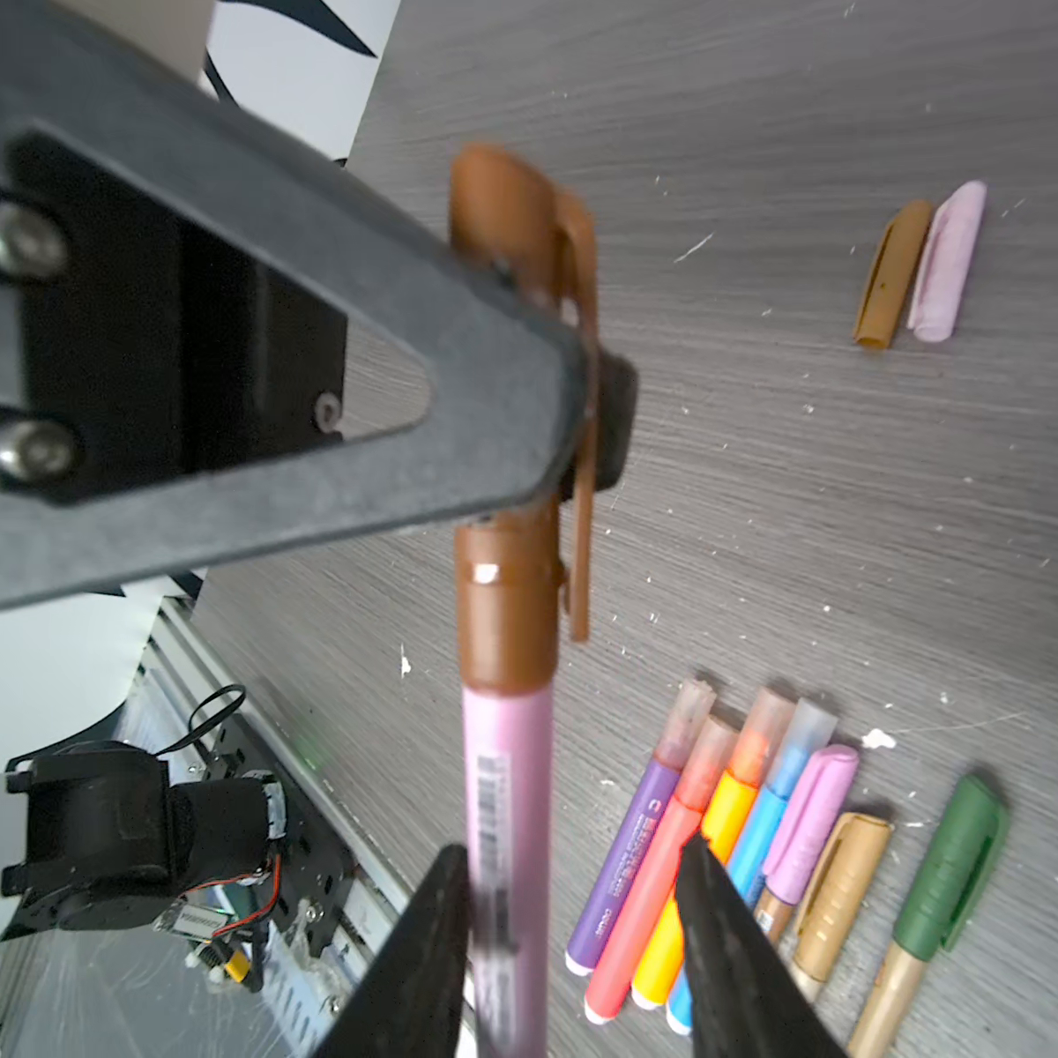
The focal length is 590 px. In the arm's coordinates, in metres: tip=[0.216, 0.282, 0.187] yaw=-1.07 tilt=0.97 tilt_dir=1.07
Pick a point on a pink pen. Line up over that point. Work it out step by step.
Pink pen: pixel (506, 808)
Spot straight below the gripper: (575, 872)
Offset right in the image ≈ 0.006 m, ignoring height (the point only appears left of the landing spot because of the viewpoint)
Offset up in the image ≈ 0.011 m
Image right, in the arm's axes = (cos(yaw), sin(yaw)) = (cos(-1.07), sin(-1.07)) = (0.480, -0.877)
Image up, in the arm's axes = (-sin(yaw), cos(yaw)) = (0.877, 0.480)
Move = offset right * image right + offset up * image up = 0.006 * (0.480, -0.877) + 0.011 * (0.877, 0.480) = (0.013, 0.000) m
Target = tip + move = (0.216, 0.282) + (0.013, 0.000) = (0.229, 0.282) m
Length of the move = sqrt(0.013^2 + 0.000^2) = 0.013 m
Already lined up (within 0.02 m)? 0.013 < 0.02, so yes
